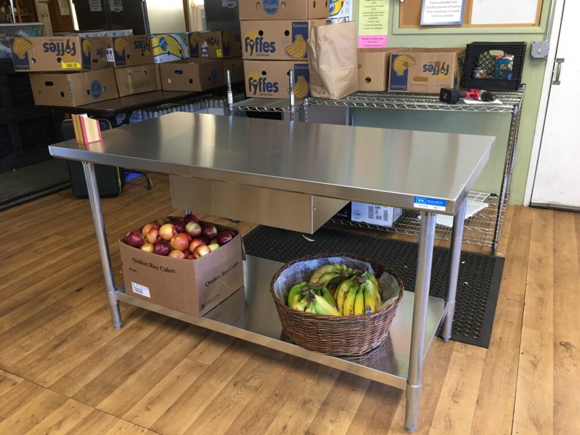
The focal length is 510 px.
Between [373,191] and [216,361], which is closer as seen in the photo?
[373,191]

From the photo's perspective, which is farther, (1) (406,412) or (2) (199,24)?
(2) (199,24)

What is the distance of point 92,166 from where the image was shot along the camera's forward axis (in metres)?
1.78

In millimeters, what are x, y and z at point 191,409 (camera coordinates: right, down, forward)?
(-324, 629, 1657)

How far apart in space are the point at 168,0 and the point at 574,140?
4.11m

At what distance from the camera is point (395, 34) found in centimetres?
319

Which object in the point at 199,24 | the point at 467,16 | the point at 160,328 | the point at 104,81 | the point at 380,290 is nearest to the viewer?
the point at 380,290

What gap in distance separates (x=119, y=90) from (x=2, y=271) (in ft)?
5.30

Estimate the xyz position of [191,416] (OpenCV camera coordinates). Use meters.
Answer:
(-0.32, 0.64, 1.63)

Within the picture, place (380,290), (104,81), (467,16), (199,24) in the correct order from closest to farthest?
1. (380,290)
2. (467,16)
3. (104,81)
4. (199,24)

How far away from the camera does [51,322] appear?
2.15 m

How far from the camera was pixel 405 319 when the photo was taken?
6.08 ft

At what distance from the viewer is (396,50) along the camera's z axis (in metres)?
3.01

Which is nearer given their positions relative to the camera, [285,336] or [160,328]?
[285,336]

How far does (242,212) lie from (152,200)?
1.96 m

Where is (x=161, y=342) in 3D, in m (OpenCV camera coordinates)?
(-0.51, 0.50, 2.01)

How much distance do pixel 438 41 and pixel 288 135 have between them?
67.2 inches

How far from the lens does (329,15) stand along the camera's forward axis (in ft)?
10.4

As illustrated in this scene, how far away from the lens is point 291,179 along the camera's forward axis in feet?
4.45

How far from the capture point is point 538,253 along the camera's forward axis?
2600mm

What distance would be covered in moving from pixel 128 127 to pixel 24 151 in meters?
2.72

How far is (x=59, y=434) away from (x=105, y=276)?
24.0 inches

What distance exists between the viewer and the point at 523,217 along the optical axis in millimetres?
3070
